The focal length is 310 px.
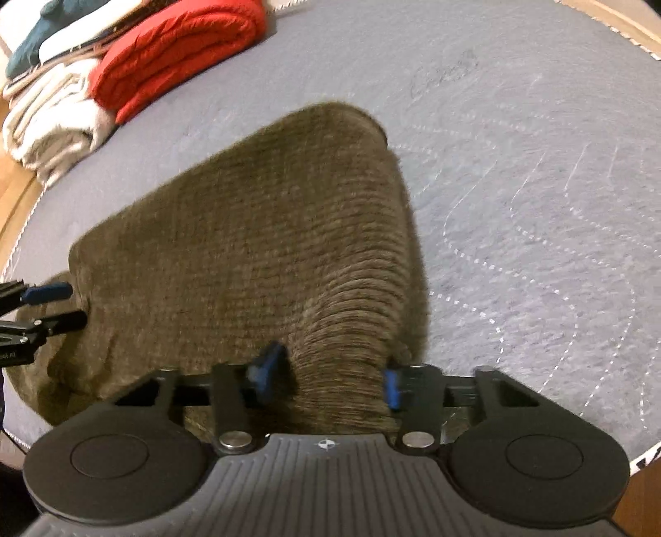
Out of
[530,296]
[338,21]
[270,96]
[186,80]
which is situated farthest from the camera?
[186,80]

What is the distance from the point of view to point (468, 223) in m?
0.236

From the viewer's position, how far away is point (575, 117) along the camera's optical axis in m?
0.244

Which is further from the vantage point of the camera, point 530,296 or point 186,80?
point 186,80

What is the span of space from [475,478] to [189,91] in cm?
92.6

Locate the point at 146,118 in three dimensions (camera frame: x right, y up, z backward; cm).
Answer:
(-54.8, 49.1, -69.8)

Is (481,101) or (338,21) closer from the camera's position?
(481,101)

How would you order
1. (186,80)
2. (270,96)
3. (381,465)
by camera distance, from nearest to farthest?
1. (381,465)
2. (270,96)
3. (186,80)

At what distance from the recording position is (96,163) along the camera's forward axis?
27.57 inches

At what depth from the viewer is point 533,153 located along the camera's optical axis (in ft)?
0.799

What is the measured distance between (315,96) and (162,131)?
407mm

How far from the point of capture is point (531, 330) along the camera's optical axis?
184 mm

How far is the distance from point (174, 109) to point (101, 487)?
840 mm

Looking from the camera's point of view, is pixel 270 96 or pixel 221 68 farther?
pixel 221 68

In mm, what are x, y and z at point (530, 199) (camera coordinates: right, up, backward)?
(173, 75, -226)

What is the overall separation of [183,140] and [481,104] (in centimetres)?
50.7

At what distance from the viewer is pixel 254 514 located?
4.0 centimetres

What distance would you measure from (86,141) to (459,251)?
1.201 metres

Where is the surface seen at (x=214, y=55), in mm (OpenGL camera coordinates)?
(-338, 658, -662)

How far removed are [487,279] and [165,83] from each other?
100.4 cm

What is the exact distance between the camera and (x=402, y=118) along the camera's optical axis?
0.320 m

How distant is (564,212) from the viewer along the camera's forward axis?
209 mm

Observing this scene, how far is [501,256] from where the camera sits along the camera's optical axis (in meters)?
0.215
